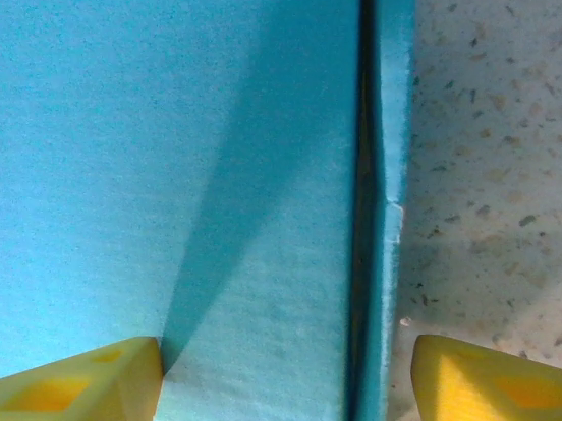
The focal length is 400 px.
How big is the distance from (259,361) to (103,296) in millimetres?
44

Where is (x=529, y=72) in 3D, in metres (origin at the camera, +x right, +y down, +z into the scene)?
(0.052, -0.029, 0.082)

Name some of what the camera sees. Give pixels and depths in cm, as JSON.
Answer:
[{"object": "box", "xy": [158, 143], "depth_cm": 9.4}]

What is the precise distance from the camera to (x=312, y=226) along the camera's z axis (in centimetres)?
8.7

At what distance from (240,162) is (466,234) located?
0.056 metres

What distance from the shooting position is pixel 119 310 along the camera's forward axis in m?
0.101

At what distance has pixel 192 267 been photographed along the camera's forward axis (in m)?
0.095

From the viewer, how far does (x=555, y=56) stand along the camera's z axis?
8.0cm

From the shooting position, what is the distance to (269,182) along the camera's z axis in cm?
8.8

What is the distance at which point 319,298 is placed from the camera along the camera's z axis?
88 mm

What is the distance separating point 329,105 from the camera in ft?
0.273

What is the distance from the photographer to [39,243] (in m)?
0.107

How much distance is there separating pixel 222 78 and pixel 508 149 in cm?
6.5

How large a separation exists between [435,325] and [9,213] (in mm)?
119

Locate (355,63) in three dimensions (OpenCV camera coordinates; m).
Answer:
(0.015, -0.030, 0.081)
